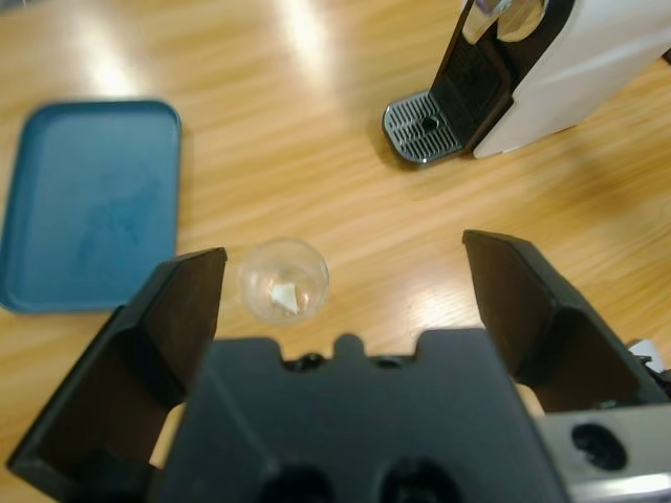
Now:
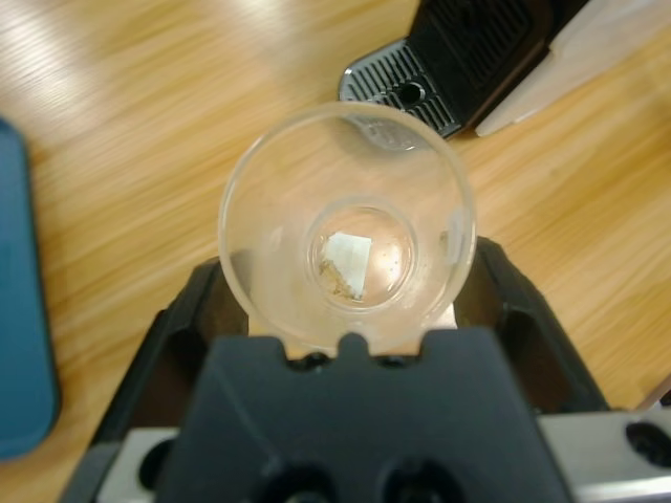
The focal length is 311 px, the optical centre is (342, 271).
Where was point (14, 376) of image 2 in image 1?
[144, 263]
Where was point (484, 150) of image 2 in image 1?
[479, 168]
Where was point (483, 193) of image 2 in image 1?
[476, 196]
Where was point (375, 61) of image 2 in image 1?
[409, 101]
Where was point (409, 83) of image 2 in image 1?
[429, 118]
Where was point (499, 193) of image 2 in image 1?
[487, 197]
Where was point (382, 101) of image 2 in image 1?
[410, 126]
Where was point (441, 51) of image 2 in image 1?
[452, 99]
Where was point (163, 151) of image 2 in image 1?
[265, 141]
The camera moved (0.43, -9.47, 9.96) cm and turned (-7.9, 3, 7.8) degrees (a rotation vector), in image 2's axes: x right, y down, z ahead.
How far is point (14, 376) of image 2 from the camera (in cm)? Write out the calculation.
Same point in image 1: (144, 263)
Lens distortion: too large to triangulate
Estimated depth: about 20.6 cm
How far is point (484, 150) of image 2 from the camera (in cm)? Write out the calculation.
Same point in image 1: (479, 168)
Lens distortion: small
Without the rotation = (479, 168) rotated by (7.9, -3, -7.8) degrees = (449, 103)
Shift in y = 103 - 150 = -47 px
Pixels from centre = 103 - 271 = -168 px
Depth = (focal length * move down - pixels from centre * move ahead) / shift = (311 * (-9.47) - (-168) * 9.96) / (-47) = (-2945.17 - (-1673.28)) / (-47) = -1271.89 / (-47) = 27.1 cm
